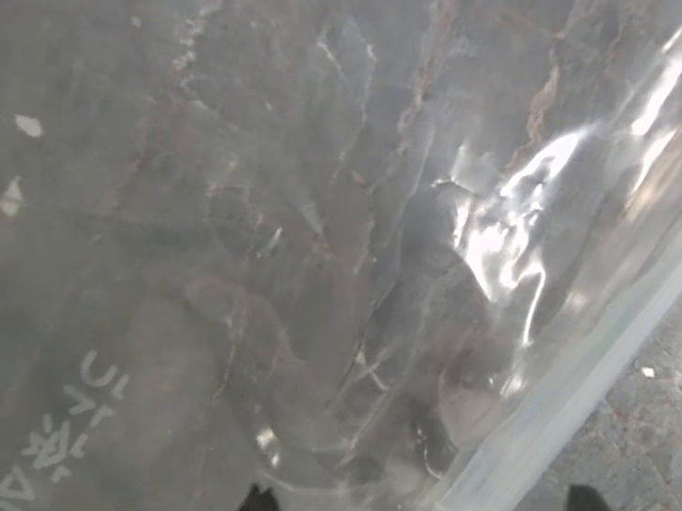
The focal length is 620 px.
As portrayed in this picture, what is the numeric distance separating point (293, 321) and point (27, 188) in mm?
56

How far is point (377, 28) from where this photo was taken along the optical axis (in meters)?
0.106

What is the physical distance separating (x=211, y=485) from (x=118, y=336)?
35mm

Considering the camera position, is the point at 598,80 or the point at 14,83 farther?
the point at 14,83

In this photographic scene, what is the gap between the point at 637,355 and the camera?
0.113m

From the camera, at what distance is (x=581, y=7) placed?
0.322ft

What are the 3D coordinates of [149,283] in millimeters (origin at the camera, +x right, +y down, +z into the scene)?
(-36, 4, 128)

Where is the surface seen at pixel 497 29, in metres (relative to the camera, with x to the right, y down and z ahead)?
(0.028, -0.037, 0.102)

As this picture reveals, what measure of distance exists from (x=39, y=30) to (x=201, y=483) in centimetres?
8.9

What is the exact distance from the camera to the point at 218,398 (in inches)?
5.19

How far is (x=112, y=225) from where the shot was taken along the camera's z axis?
0.413ft

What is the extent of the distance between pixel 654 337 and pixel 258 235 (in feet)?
0.252

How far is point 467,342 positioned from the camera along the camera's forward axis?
0.389 feet

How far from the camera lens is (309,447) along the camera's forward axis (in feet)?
0.429

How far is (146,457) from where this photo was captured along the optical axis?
13.8 cm

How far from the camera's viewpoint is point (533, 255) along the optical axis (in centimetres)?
11.1

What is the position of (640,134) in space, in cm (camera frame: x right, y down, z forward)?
(5.3, -2.0, 10.2)

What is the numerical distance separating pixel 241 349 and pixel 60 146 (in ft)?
0.163

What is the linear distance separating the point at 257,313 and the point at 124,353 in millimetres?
29
